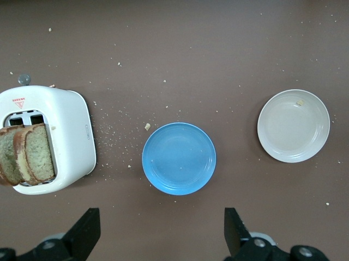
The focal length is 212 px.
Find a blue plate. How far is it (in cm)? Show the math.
Pixel: (179, 158)
Edge pixels: (142, 158), (216, 158)
Size in pixels = 216 - 142 = 74 px
Real size ~ 19.8 cm
Depth = focal length * real size / size in pixels = 212 * 19.8 / 74 = 56.7 cm
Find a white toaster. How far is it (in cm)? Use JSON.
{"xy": [65, 130], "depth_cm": 43.4}
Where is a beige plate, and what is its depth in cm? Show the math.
Pixel: (293, 126)
Edge pixels: (257, 126), (330, 126)
Size in pixels = 330 - 257 = 73 px
Real size ~ 19.3 cm
Depth = focal length * real size / size in pixels = 212 * 19.3 / 73 = 56.0 cm
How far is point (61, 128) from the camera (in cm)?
42.5
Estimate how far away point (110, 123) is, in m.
0.576
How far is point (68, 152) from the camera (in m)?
0.433
